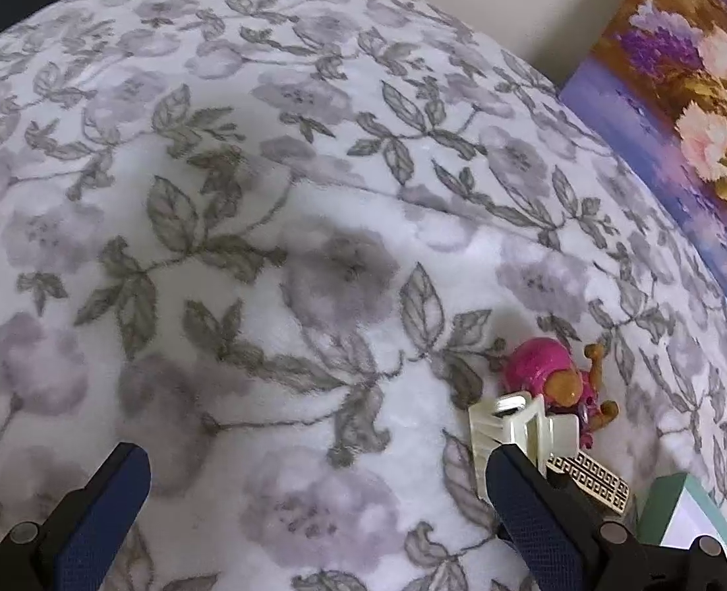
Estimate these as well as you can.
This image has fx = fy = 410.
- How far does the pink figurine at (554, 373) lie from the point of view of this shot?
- It's 18.1 centimetres away.
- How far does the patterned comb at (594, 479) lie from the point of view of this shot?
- It's 18.7 centimetres away.
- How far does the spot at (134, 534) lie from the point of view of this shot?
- It's 13.4 centimetres away.
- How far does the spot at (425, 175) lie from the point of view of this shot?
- It's 25.9 centimetres away.
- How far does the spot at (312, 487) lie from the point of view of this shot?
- It's 16.5 centimetres away.
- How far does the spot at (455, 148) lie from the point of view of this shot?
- It's 28.0 centimetres away.
